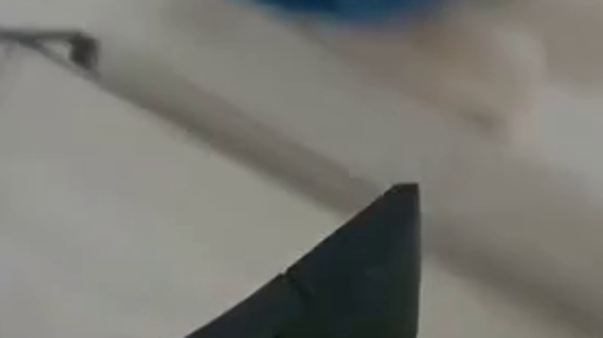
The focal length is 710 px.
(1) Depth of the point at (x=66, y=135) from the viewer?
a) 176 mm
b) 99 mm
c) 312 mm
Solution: c
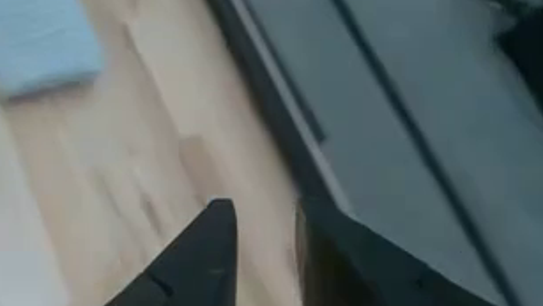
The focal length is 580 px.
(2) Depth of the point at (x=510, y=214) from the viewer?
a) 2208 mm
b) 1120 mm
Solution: a
